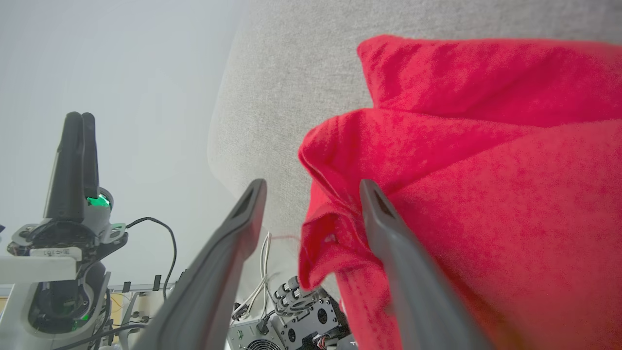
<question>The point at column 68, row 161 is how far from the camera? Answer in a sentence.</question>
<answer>Seen from the camera, the point at column 68, row 161 lies at a depth of 7.2 inches.</answer>
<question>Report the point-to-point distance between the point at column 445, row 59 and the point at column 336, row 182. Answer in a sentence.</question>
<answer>The 3D distance between the point at column 445, row 59 and the point at column 336, row 182 comes to 3.0 inches.</answer>
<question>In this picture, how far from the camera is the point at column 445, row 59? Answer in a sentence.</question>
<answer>The scene depth at the point at column 445, row 59 is 4.2 inches.</answer>
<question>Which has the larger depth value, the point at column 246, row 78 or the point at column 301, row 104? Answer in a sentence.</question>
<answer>Of the point at column 246, row 78 and the point at column 301, row 104, the more distant from the viewpoint is the point at column 246, row 78.</answer>
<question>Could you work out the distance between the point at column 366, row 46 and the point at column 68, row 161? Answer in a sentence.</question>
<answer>The straight-line distance between the point at column 366, row 46 and the point at column 68, row 161 is 9.3 inches.</answer>
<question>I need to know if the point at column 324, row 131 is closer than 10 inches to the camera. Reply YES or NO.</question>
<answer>YES.</answer>
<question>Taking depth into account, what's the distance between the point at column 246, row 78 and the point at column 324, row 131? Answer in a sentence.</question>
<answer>The distance from the point at column 246, row 78 to the point at column 324, row 131 is 10.1 inches.</answer>
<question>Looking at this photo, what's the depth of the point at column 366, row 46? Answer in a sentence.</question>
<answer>From where the picture was taken, the point at column 366, row 46 is about 4.8 inches away.</answer>
